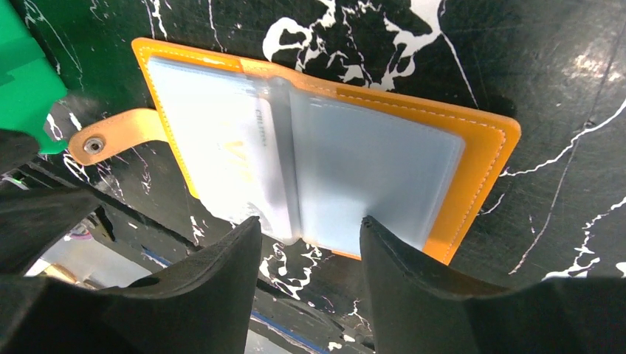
Query: Is the spot at pixel column 548, row 39 less than 3.6 centimeters away from where the picture was taken?
Result: Nope
Query: Looking at this photo, what's the depth of the spot at pixel column 52, row 53 (centimeters)?
Result: Depth: 18.3 centimeters.
Query: Is the spot at pixel column 381, row 80 more than 8 centimeters from where the picture was taken?
Result: Yep
